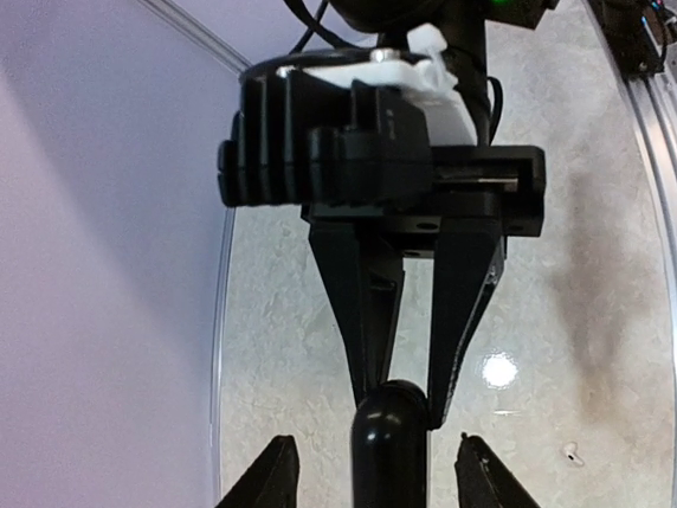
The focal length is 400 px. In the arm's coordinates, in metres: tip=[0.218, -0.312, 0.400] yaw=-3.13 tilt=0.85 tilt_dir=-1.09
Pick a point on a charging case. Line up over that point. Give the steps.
Charging case: pixel (389, 468)
Going straight down, the gripper lands at: (532, 384)
Gap right in the image ≈ -0.011 m
Gap up in the image ≈ -0.011 m
Image right, in the arm's axes = (cos(yaw), sin(yaw)) = (cos(-3.13), sin(-3.13)) = (-1.000, -0.012)
Image up, in the arm's axes = (-sin(yaw), cos(yaw)) = (0.012, -1.000)
Move = gap right × image right + gap up × image up = -0.011 × (-1.000, -0.012) + (-0.011) × (0.012, -1.000) = (0.011, 0.011) m
New position = tip + move = (0.218, -0.312) + (0.011, 0.011) = (0.229, -0.301) m
Distance to move = √(0.011² + 0.011²) = 0.016 m
Lined up before moving (within 0.02 m)? 0.016 < 0.02, so yes
